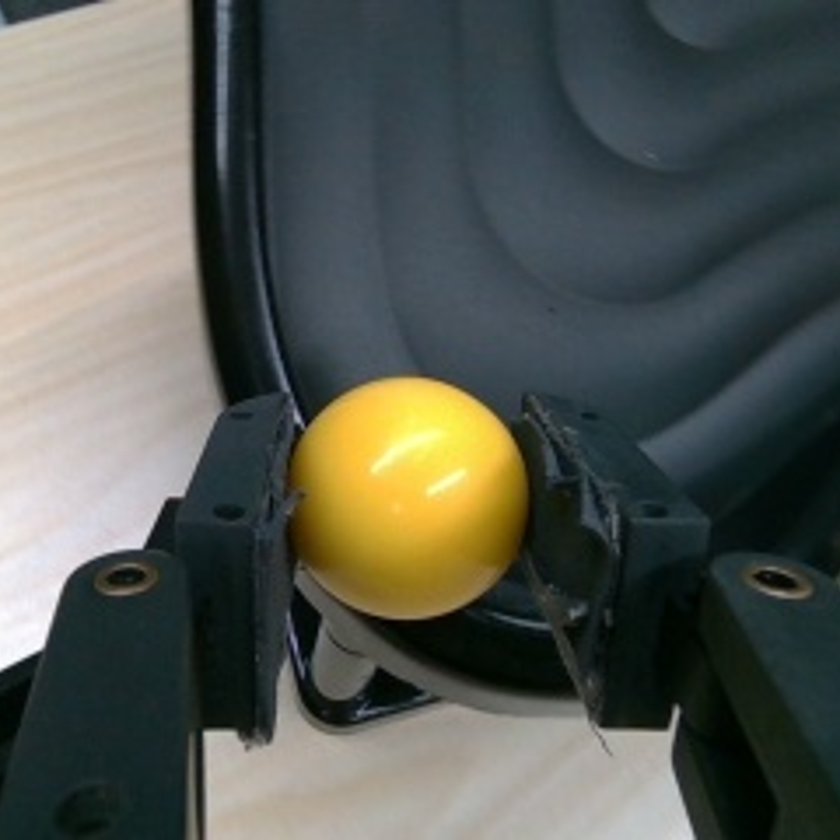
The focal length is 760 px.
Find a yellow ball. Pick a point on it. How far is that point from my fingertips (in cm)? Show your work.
Where the fingertips would meet: pixel (406, 470), depth ≈ 11.4 cm
Yellow ball: pixel (407, 463), depth ≈ 9.2 cm
Forward = object depth - fingertip depth = 9.2 - 11.4 = -2.2 cm
Right of the fingertips ≈ -0.2 cm
Down from the fingertips ≈ -0.2 cm
Distance = sqrt(forward^2 + right^2 + down^2) = sqrt((-2.2)^2 + (-0.2)^2 + (-0.2)^2) = 2.2 cm
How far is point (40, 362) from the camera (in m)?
0.262
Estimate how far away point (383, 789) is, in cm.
20.5
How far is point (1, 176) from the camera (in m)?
0.304
